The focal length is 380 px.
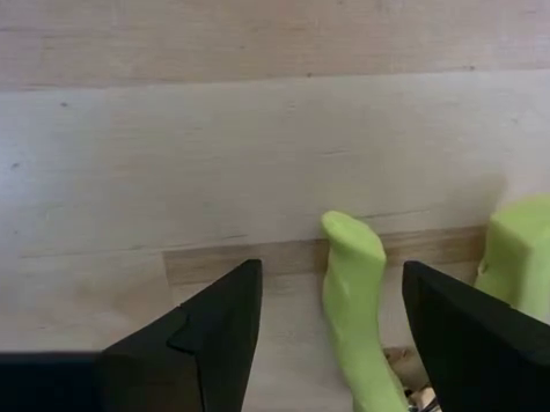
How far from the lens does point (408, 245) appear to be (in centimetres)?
10.8

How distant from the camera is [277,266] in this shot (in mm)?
109

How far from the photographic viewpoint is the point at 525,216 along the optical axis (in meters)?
0.093

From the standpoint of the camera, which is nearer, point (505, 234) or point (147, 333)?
point (147, 333)

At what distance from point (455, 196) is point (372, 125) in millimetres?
33

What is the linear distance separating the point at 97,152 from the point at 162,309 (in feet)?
0.160

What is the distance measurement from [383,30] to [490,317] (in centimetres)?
6.6

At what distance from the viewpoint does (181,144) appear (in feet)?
0.309

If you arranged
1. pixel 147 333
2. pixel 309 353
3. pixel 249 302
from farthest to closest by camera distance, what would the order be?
pixel 309 353 → pixel 249 302 → pixel 147 333

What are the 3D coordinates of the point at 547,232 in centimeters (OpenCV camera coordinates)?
(6.8, 0.6, 8.8)

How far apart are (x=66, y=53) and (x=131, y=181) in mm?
31

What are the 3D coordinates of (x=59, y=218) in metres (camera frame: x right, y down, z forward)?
(-0.056, 0.003, 0.100)

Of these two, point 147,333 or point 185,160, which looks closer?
point 147,333

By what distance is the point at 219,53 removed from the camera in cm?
8.7

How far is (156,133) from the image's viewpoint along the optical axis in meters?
0.093

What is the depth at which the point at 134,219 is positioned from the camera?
0.101 m

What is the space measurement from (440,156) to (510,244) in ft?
0.095

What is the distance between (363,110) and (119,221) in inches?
2.73

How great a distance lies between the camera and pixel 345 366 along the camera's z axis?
4.19 inches

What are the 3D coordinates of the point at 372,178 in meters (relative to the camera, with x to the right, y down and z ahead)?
(0.026, -0.007, 0.100)

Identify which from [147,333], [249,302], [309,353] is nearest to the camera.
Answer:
[147,333]

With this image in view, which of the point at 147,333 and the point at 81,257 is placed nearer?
the point at 147,333

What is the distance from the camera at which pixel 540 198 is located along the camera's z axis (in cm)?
9.8
